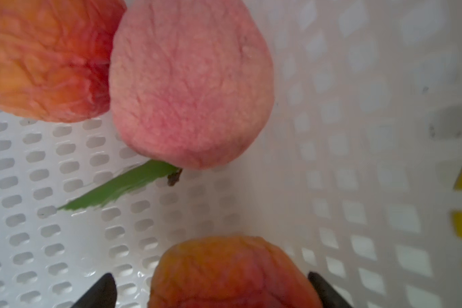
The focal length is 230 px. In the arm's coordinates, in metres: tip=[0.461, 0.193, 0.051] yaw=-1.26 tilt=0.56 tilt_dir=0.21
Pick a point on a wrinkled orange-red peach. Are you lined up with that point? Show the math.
Wrinkled orange-red peach: at (232, 302)
Going straight down, the gripper lands at: (211, 284)
Offset right in the image ≈ 0.004 m
Offset up in the image ≈ 0.007 m (measured in the arm's xy plane; from this camera angle, the point appears below the landing spot)
Image right, in the arm's axes = (cos(yaw), sin(yaw)) = (cos(-1.26), sin(-1.26)) = (0.306, -0.952)
Image up, in the arm's axes = (-sin(yaw), cos(yaw)) = (0.952, 0.306)
Move = offset right × image right + offset up × image up = 0.004 × (0.306, -0.952) + 0.007 × (0.952, 0.306) = (0.008, -0.002) m
New position = tip + move = (0.461, 0.193) + (0.008, -0.002) = (0.469, 0.191) m
Distance to move = √(0.008² + (-0.002)²) = 0.008 m
Lined up (within 0.02 m)? 0.008 < 0.02, so yes
